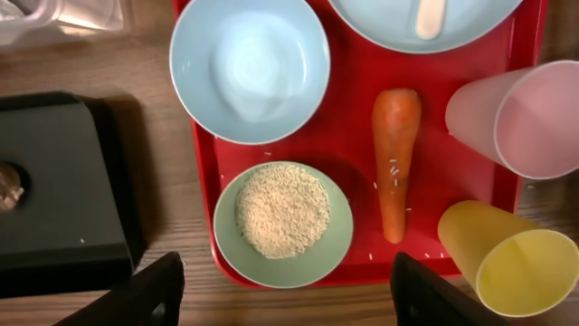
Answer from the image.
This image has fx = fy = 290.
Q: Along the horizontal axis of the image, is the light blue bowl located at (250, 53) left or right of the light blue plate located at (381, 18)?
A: left
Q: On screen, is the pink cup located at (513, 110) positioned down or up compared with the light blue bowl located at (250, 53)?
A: down
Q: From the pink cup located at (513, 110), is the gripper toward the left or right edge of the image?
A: left
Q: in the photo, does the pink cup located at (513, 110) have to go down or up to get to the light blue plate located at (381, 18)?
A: up
